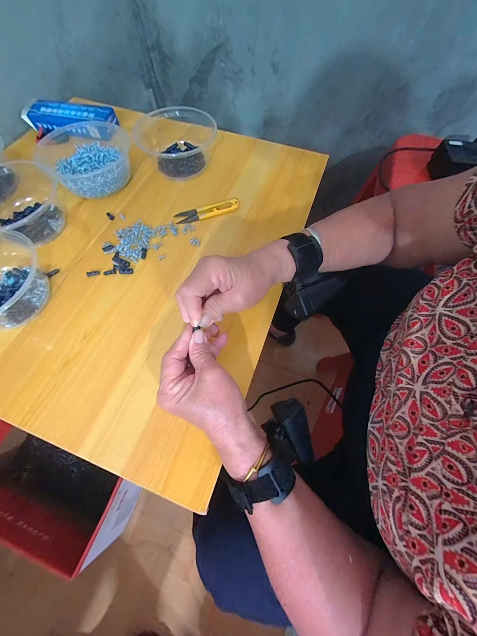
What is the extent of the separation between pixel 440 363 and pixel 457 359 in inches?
0.47

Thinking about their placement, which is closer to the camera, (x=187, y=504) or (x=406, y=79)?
(x=187, y=504)

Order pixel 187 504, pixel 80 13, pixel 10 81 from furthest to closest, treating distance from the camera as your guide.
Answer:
pixel 80 13
pixel 10 81
pixel 187 504

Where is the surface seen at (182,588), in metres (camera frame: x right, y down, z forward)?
(-0.134, 0.655, 0.570)

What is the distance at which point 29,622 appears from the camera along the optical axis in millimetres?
552

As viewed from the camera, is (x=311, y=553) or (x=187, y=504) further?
(x=187, y=504)

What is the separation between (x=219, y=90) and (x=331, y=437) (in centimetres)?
99.3

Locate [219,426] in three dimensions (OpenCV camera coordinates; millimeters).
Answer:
(-17, 95, 206)

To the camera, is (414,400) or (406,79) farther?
(406,79)

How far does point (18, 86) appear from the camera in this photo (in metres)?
0.46

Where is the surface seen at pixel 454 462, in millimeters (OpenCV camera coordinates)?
(144, 96, 158)

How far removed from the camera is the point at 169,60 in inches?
26.97

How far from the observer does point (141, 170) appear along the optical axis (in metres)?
0.43

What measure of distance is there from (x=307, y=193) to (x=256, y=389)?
570 mm

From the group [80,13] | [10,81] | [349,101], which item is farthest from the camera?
[349,101]

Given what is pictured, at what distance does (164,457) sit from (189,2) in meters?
0.97

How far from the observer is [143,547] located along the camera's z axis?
60.7 cm

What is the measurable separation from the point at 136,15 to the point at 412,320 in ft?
3.20

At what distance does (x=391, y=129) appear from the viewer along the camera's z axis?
2.188 feet

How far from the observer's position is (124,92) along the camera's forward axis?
26.66 inches

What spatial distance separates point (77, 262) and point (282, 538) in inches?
16.21

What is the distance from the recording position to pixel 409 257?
294 millimetres

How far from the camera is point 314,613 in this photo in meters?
0.18
